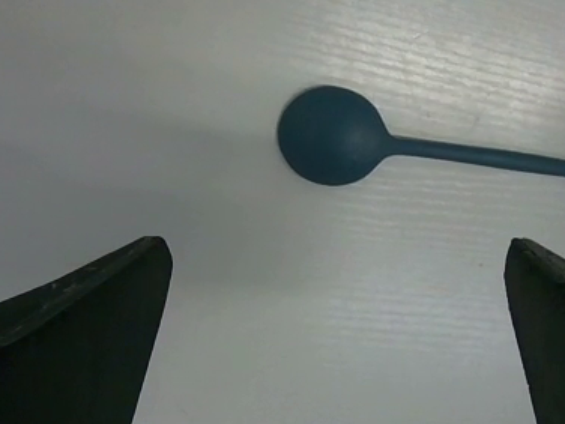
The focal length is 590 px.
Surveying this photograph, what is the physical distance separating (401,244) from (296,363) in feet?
0.242

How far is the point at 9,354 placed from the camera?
3.46 inches

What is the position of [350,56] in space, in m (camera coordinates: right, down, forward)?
(0.029, -0.065, 0.242)

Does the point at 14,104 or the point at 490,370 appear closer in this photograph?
the point at 14,104

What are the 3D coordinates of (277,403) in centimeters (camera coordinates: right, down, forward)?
(-0.2, 9.0, 28.1)

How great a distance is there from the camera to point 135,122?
0.243 metres

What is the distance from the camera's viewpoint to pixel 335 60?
0.242m

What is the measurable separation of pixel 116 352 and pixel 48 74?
0.150m

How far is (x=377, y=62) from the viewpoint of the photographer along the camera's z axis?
0.243m

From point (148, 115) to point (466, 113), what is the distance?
0.443 ft

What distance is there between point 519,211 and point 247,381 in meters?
0.149

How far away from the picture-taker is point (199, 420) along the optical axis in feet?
0.920

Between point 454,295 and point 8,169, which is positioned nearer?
point 8,169

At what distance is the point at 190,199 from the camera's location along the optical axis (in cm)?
25.3

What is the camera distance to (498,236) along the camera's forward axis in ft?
0.878

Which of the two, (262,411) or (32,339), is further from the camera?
(262,411)

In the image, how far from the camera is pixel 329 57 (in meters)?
0.241

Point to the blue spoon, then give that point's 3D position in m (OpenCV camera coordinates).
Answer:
[338, 136], at (0.024, -0.032, 0.243)
